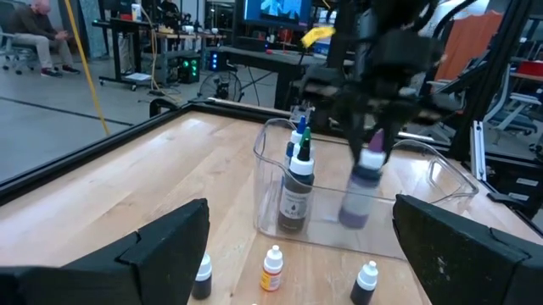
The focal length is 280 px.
Question: Under 80 centimetres from the camera, the tray at (445, 173)?
Answer: Yes.

Question: Work out whether the surface at (377, 237) or the surface at (243, 36) is the more distant one.
Answer: The surface at (243, 36).

Question: How much further from the lens than the purple-capped bottle at (363, 183) is the surface at (188, 64), in centimetres?
Answer: 397.8 centimetres.

Question: what depth is the surface at (320, 285) at
Measure in centimetres.
Answer: 28.2 centimetres.

Question: Given the surface at (506, 243) and the surface at (44, 42), return the one closer to the camera.
Answer: The surface at (506, 243).

